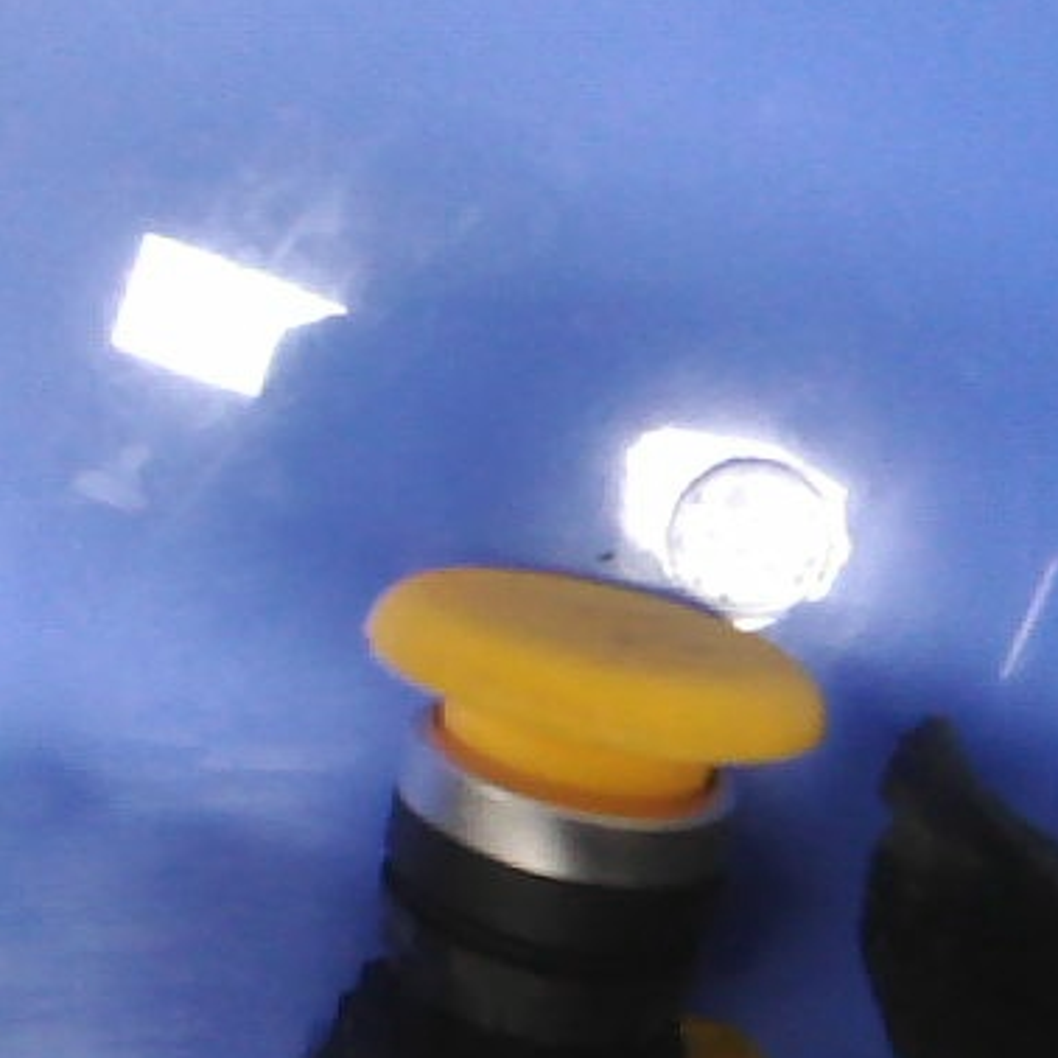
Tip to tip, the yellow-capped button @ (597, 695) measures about 1.5 in.
